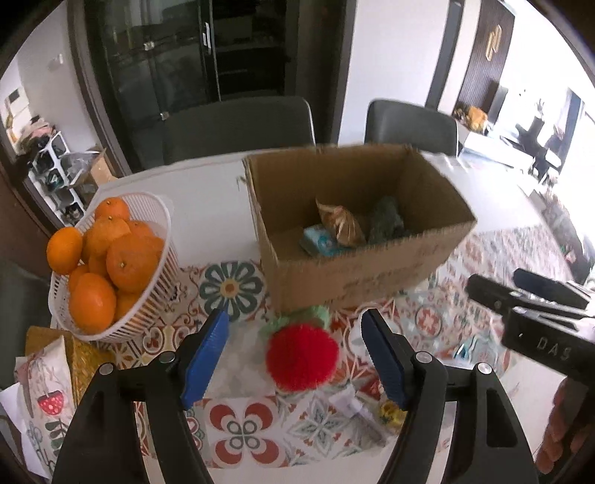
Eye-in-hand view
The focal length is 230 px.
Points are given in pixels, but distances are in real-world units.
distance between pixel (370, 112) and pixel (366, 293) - 20.4 inches
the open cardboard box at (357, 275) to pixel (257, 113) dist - 17.6 inches
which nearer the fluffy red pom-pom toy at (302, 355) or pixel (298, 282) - Pixel (298, 282)
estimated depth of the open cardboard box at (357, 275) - 7.9 inches
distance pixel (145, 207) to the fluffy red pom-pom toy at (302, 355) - 13.3 inches
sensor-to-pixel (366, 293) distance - 10.3 inches
